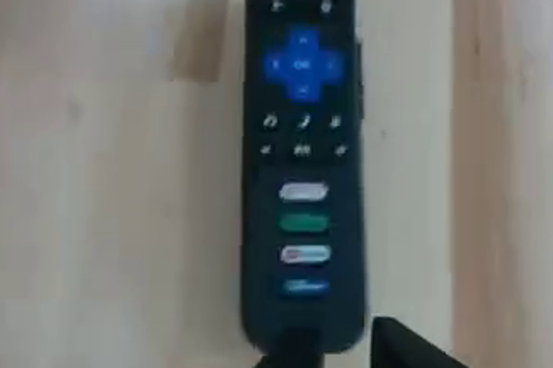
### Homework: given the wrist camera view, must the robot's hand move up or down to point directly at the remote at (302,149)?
I'd say up.

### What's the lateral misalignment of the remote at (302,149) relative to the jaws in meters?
0.012 meters left, more or less.

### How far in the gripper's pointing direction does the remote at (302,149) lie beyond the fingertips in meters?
0.087 meters ahead.

